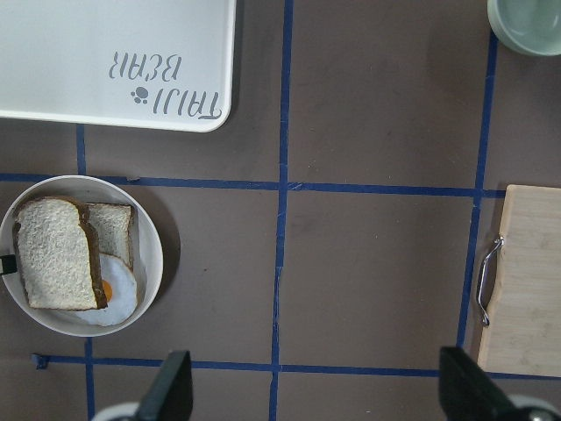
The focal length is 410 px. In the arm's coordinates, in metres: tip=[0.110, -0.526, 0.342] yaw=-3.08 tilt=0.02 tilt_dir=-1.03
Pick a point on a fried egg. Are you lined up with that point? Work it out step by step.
Fried egg: at (119, 282)
Going straight down, the gripper lands at: (294, 229)
Gap right in the picture ≈ -0.214 m
Gap up in the picture ≈ -0.056 m
Picture right, in the arm's axes = (cos(yaw), sin(yaw)) = (cos(-3.08), sin(-3.08)) = (-0.998, -0.062)
Picture up, in the arm's axes = (-sin(yaw), cos(yaw)) = (0.062, -0.998)
Move = gap right × picture right + gap up × picture up = -0.214 × (-0.998, -0.062) + (-0.056) × (0.062, -0.998) = (0.210, 0.069) m
New position = tip + move = (0.110, -0.526) + (0.210, 0.069) = (0.320, -0.457) m
Distance to move = √(0.210² + 0.069²) = 0.221 m
Lined up (within 0.02 m)? 0.221 ≥ 0.02, so no
